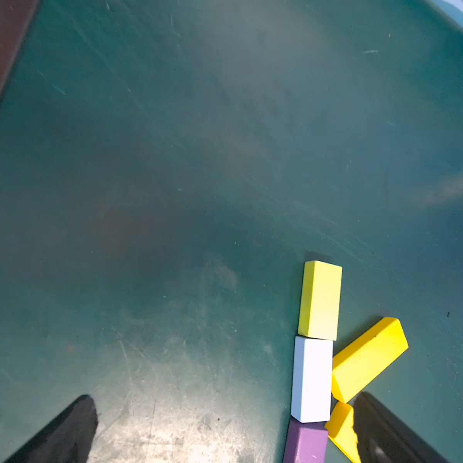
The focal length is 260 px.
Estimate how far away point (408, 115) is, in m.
0.292
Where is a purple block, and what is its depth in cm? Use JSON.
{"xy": [304, 444], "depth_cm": 19.7}
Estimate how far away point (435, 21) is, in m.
0.324
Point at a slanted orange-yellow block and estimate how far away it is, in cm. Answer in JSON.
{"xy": [365, 357], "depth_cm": 22.7}
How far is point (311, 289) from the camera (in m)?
0.211
